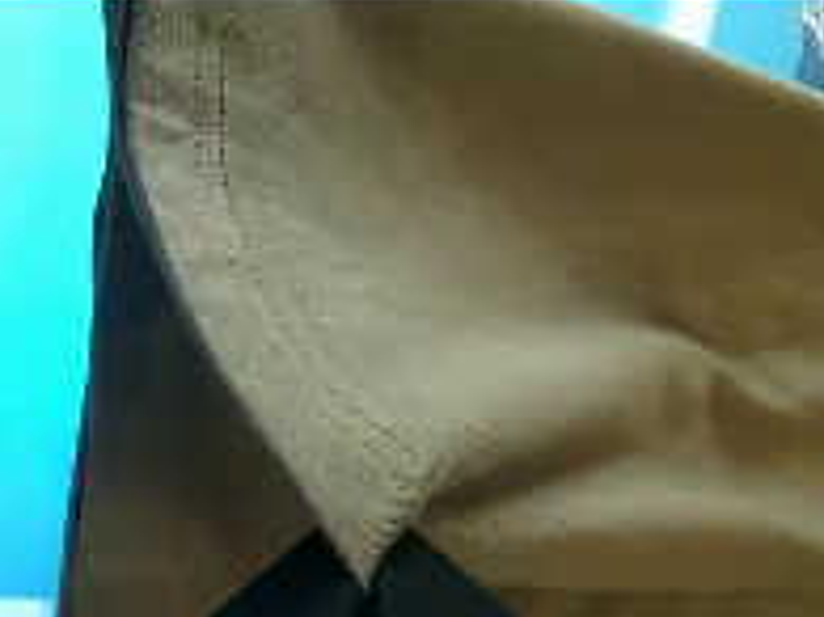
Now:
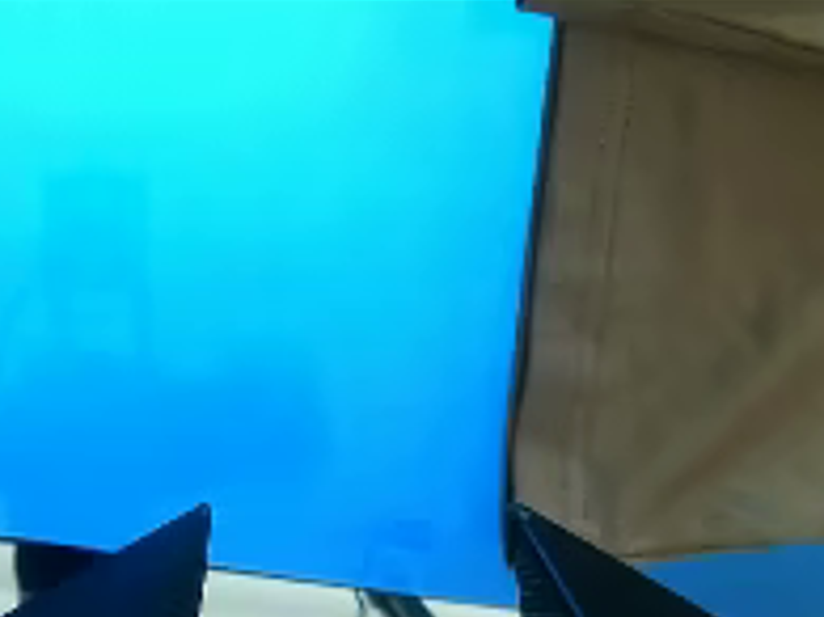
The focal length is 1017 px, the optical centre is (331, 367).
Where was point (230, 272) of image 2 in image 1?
out of view
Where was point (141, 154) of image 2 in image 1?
out of view
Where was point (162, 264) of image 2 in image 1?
out of view
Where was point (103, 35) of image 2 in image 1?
out of view
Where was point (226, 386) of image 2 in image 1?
out of view
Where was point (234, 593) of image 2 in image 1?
out of view
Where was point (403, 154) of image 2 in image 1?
out of view
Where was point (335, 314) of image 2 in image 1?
out of view
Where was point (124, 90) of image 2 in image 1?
out of view
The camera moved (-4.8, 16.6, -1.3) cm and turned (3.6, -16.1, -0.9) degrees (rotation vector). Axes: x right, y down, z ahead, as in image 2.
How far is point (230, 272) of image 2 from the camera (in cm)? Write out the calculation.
Match in image 1: out of view, so can't triangulate
Depth by eye ≈ 23.6 cm
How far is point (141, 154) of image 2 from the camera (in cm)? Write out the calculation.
Match in image 1: out of view, so can't triangulate
Depth by eye ≈ 22.9 cm
